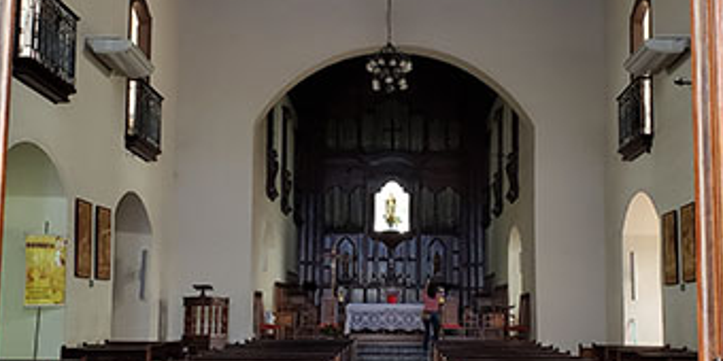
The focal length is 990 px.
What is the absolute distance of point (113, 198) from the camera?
11868mm

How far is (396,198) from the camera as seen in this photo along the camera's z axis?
24.1 metres

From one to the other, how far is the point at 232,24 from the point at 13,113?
6.71 m

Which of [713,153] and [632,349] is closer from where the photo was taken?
[713,153]

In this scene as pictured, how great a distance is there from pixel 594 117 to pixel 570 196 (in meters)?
1.24

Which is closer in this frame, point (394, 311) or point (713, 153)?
point (713, 153)

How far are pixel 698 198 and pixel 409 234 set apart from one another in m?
21.0

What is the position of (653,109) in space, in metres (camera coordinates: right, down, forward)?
(3.57, -0.87, 12.16)

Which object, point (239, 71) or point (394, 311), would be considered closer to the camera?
point (239, 71)

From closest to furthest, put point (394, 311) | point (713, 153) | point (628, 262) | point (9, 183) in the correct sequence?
point (713, 153)
point (9, 183)
point (628, 262)
point (394, 311)

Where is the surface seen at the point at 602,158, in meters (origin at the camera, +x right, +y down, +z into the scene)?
(3.60, -0.33, 14.84)

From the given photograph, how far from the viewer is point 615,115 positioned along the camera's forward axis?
14.3 metres

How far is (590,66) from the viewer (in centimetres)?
1493

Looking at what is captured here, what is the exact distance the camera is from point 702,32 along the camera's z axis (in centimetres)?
275

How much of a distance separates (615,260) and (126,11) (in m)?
7.50

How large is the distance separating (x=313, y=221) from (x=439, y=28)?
947cm

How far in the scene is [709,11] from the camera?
2707mm

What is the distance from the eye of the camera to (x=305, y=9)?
49.6ft

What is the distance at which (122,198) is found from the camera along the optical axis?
1256 centimetres

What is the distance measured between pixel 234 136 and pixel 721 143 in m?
12.7

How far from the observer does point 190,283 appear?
578 inches

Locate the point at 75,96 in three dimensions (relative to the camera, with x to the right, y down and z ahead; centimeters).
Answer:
(-302, -89, 1049)

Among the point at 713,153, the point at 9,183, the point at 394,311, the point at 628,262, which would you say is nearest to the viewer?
the point at 713,153
